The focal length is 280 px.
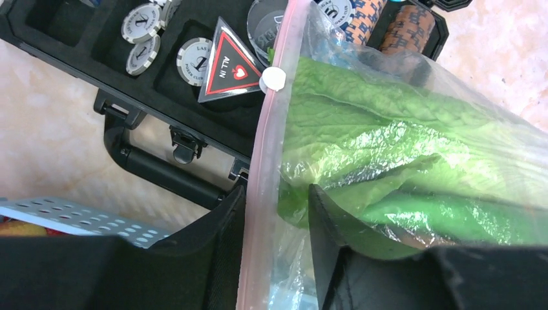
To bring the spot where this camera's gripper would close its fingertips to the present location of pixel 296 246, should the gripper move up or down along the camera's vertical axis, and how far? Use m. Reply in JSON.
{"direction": "down", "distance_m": 0.028}

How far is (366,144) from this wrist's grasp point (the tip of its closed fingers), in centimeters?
5.6

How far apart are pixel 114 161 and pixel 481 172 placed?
0.291 m

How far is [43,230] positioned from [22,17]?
160 millimetres

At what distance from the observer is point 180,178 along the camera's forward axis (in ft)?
0.837

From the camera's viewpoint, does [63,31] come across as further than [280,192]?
Yes

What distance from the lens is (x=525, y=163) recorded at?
187 millimetres

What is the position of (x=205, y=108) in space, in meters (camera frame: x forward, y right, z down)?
(0.240, -0.063, -0.040)

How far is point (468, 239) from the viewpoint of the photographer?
170mm

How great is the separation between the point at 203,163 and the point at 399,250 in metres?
0.231

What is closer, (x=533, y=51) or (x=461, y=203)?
(x=461, y=203)

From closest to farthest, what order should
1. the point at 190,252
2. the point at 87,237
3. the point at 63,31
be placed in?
the point at 87,237 → the point at 190,252 → the point at 63,31

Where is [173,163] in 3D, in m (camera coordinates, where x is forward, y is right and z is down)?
(0.270, -0.102, 0.008)

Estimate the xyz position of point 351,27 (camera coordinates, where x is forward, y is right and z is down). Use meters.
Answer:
(0.230, 0.060, -0.106)

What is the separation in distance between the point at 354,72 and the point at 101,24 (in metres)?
0.199

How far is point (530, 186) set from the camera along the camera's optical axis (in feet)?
0.620

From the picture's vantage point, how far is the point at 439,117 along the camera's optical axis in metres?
0.170

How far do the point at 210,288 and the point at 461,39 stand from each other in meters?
0.387

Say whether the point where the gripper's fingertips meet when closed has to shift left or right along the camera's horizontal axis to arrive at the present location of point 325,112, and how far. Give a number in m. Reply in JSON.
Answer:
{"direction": "right", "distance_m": 0.027}

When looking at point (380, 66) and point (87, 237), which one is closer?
point (87, 237)

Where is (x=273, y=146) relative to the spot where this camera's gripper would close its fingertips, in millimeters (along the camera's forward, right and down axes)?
(1, -3, -24)

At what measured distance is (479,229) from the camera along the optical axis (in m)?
0.172

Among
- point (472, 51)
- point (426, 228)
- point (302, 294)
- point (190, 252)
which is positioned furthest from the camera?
point (472, 51)

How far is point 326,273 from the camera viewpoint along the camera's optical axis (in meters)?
0.088

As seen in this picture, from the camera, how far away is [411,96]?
0.554ft

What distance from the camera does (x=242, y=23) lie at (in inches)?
8.94

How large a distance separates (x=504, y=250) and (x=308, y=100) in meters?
0.139
